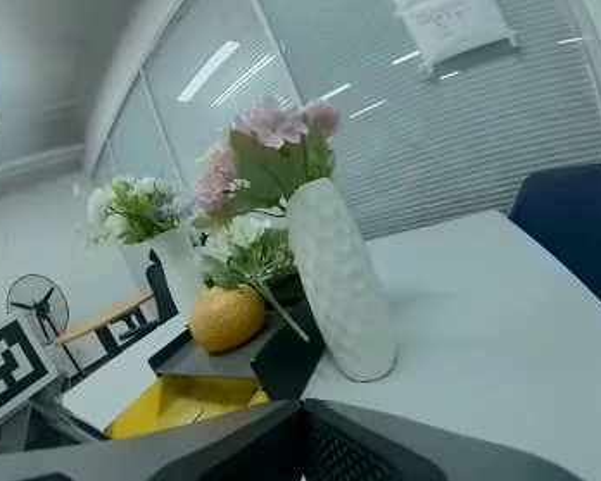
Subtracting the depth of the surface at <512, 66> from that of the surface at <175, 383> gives -33 centimetres.
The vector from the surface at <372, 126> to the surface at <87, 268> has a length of 386 centimetres.
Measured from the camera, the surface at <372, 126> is 99 centimetres away.
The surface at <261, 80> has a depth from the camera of 119 centimetres.
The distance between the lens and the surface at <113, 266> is 325 centimetres.
